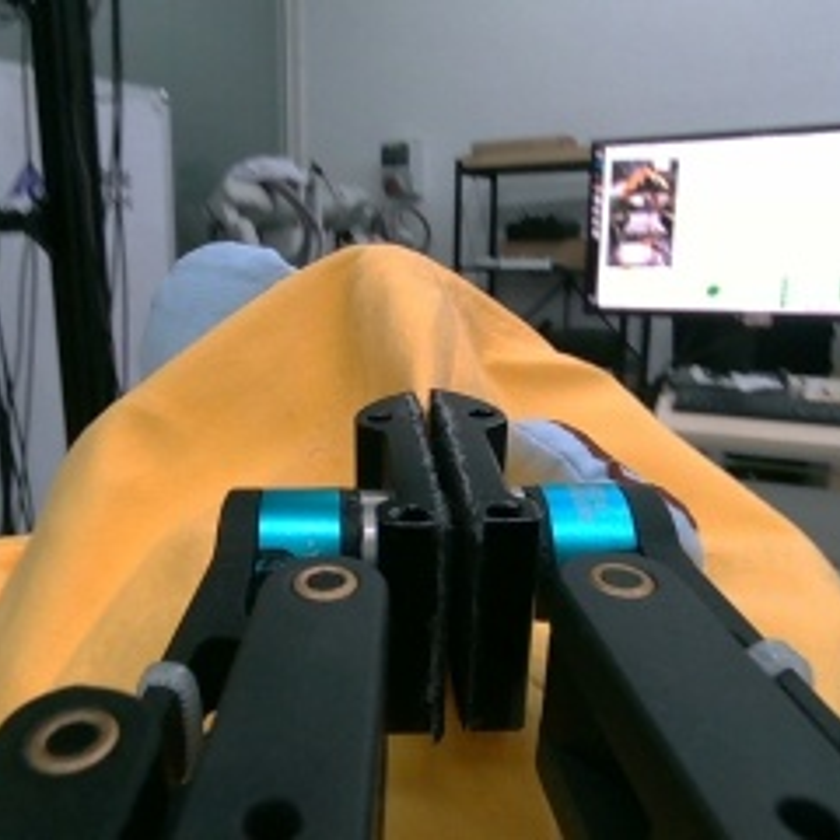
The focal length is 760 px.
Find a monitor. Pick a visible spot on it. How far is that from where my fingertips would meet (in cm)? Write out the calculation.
Where the fingertips would meet: pixel (406, 463), depth ≈ 11.2 cm
Monitor: pixel (761, 222), depth ≈ 148.9 cm
Ahead = object depth − fingertip depth = 148.9 − 11.2 = 137.7 cm
Right of the fingertips ≈ 80.8 cm
Down from the fingertips ≈ -39.3 cm
Straight-line distance = √(ahead² + right² + down²) = √(137.7² + 80.8² + (-39.3)²) = 164.4 cm
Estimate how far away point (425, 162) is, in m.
3.52
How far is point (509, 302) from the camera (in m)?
3.45
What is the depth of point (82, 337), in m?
1.44
